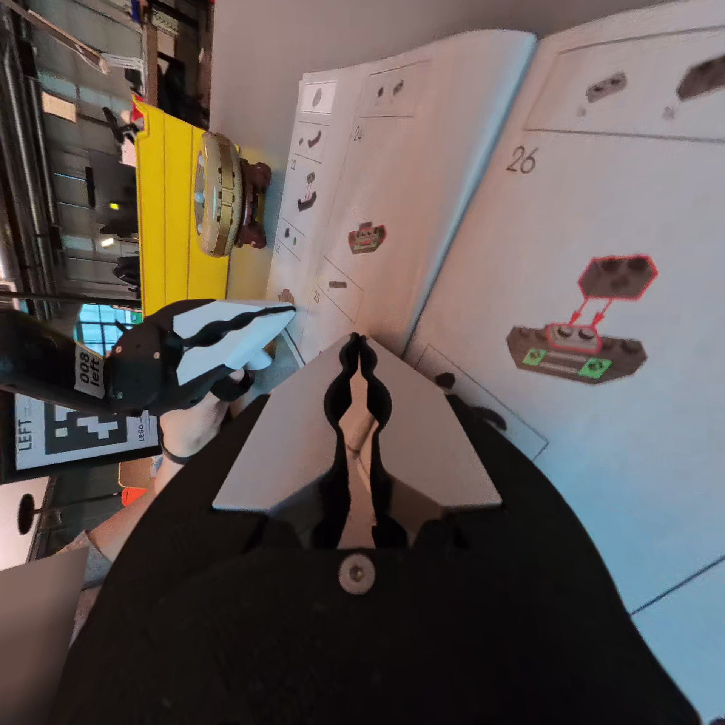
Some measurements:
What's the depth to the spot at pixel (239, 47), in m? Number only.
0.356
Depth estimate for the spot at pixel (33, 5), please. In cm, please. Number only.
440.1
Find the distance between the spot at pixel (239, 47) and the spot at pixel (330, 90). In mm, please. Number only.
292
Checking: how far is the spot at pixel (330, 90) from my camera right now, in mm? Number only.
185
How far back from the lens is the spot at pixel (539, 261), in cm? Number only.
8.9
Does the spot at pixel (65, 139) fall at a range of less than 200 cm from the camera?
no
